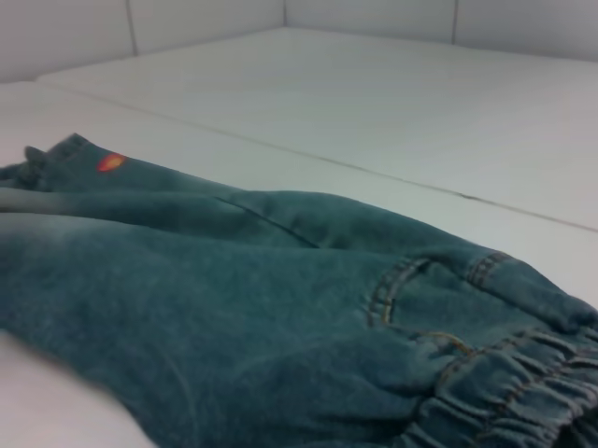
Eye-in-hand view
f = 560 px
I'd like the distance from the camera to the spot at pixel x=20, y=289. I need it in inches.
11.8 in
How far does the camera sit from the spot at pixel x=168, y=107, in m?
0.685 m
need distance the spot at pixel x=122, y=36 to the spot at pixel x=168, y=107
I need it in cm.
31.2 cm
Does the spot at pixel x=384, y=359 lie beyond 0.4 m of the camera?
No
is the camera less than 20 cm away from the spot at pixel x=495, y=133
No
